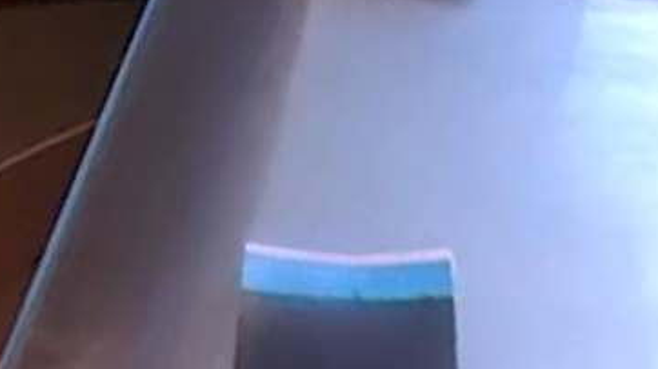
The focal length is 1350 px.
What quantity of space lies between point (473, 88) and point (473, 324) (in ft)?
0.574

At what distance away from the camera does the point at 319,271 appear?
0.617 metres

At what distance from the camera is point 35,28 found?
1846 mm

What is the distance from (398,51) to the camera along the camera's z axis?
0.776 m

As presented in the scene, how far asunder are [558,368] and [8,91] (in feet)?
4.445

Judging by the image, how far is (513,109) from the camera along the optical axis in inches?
28.20

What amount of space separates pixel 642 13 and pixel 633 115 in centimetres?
8.8

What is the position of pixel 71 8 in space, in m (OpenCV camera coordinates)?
(-0.349, -0.239, 1.830)

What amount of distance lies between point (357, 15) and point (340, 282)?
23.9cm

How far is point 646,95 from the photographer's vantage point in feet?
2.356

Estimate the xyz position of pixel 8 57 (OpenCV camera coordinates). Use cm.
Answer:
(-43.8, -17.4, 184.8)

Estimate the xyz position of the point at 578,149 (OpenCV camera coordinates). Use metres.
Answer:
(0.129, -0.018, 0.695)

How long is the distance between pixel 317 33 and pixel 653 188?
0.221 meters

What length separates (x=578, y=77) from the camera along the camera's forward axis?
2.384ft

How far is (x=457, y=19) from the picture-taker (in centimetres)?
79.2

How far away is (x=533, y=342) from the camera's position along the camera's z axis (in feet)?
2.017

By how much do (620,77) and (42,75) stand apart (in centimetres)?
122.5

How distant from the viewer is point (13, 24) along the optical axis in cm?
185.6
